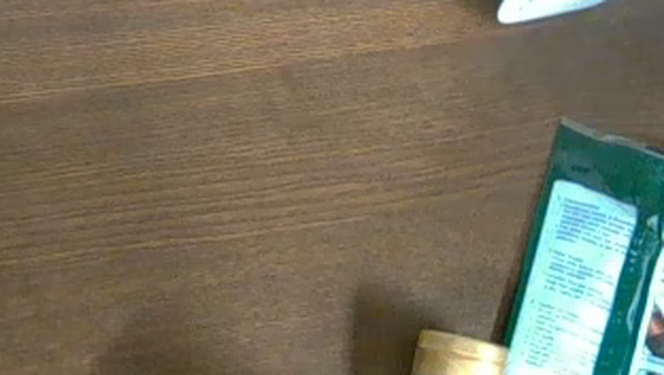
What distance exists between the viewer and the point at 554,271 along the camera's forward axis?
0.435 m

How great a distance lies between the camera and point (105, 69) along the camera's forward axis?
418mm

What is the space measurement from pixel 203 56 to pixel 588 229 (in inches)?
10.19

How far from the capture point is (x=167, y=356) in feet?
1.237

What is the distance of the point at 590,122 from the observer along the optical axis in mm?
485

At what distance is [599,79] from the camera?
0.496 meters

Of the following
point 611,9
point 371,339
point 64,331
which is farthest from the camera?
point 611,9

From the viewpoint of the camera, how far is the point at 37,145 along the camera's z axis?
39.4 centimetres

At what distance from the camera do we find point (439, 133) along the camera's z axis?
0.458 m

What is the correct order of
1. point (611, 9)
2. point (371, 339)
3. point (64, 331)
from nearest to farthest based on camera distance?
point (64, 331), point (371, 339), point (611, 9)

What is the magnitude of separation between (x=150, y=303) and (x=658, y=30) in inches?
15.25

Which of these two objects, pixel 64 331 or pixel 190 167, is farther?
pixel 190 167

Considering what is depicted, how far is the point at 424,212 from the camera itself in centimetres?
44.0

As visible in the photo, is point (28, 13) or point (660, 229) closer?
point (28, 13)

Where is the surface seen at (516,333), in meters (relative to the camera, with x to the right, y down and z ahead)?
(0.106, 0.086, 0.420)

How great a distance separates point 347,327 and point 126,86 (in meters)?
0.198

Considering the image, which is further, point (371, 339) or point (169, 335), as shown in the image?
point (371, 339)

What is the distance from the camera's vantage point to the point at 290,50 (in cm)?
45.0

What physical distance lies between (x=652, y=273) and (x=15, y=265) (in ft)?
1.243

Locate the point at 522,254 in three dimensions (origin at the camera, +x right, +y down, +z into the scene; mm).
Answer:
(115, 42, 447)

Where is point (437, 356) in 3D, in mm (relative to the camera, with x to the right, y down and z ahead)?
(55, 91, 376)

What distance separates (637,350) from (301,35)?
0.278 metres

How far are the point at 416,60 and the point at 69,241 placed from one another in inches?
9.73
